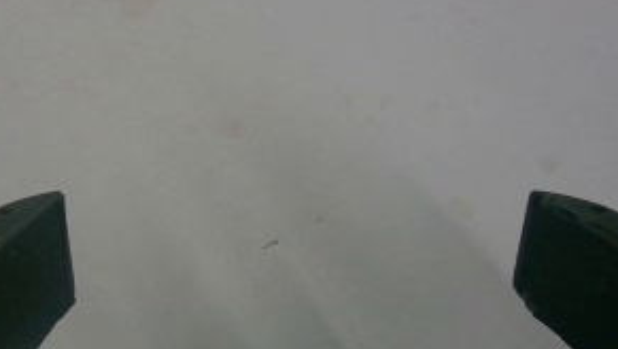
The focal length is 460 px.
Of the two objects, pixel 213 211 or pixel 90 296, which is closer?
pixel 90 296

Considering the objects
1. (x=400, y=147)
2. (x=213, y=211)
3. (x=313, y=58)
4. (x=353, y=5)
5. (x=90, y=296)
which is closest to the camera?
(x=90, y=296)

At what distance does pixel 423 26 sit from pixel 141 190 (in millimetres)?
151

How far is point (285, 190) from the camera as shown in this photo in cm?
16.7

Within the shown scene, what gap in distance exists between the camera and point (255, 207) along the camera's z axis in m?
0.161

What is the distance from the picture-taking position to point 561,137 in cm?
19.7

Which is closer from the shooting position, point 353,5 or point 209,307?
point 209,307

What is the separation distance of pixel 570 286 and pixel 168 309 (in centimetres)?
10.5

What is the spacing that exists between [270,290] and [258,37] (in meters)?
0.117

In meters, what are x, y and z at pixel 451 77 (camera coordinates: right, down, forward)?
(0.060, -0.042, 0.208)

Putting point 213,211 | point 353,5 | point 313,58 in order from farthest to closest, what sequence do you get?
point 353,5 > point 313,58 > point 213,211

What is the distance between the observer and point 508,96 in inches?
8.10

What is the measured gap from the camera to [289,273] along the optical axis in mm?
150

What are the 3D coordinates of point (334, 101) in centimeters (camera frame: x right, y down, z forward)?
(1.0, -3.0, 19.2)

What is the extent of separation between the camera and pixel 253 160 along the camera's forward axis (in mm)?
172

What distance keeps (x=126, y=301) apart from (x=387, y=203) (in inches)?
3.73

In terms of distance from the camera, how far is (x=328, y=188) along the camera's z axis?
0.556 ft

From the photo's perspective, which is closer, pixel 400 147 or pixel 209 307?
pixel 209 307

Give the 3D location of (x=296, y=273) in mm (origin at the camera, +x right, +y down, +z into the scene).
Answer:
(-5, 32, 151)

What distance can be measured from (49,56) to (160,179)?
0.267 feet

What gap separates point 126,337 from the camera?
0.132 meters

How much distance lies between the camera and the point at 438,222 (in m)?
0.168
